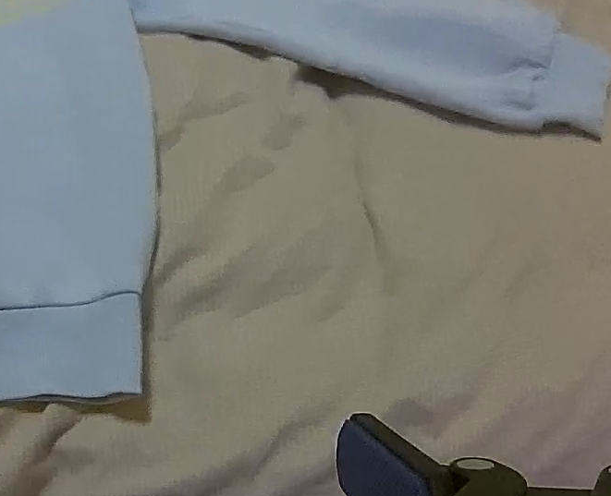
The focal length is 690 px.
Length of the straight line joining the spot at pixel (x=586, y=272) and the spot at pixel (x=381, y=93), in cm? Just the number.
18.4
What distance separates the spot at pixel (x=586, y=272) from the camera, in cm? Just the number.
42.4
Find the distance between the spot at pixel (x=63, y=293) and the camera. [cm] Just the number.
36.3
